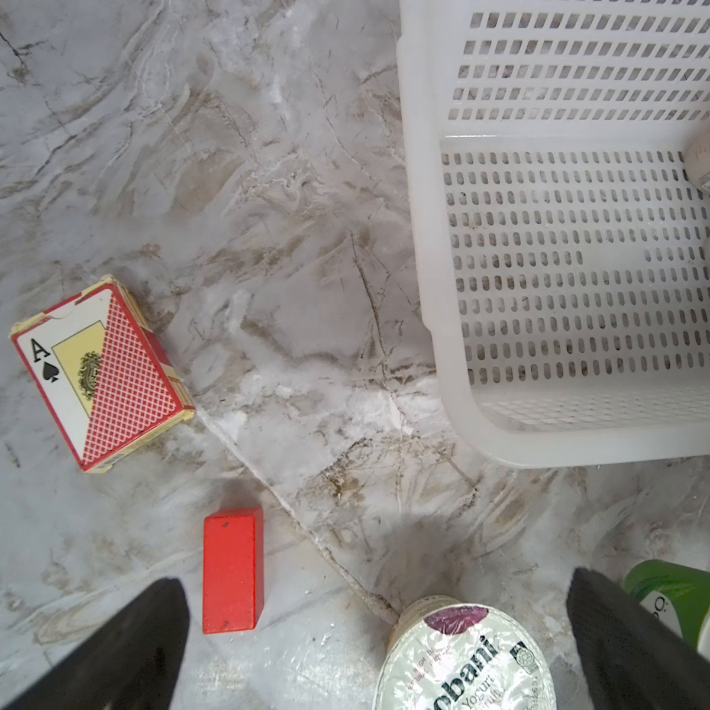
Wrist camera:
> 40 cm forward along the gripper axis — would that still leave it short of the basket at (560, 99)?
No.
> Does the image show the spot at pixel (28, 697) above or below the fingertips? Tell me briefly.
The spot at pixel (28, 697) appears below the fingertips in the image.
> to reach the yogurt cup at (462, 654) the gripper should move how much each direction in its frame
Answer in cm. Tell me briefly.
About 4.2 cm right, 12.4 cm down and 5.6 cm forward.
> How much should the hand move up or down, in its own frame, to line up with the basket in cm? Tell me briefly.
11.9 cm up in the wrist view.
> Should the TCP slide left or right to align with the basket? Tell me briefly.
Hmm, right.
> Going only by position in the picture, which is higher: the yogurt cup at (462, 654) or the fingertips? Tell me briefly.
In the picture, the fingertips appear higher than the yogurt cup at (462, 654).
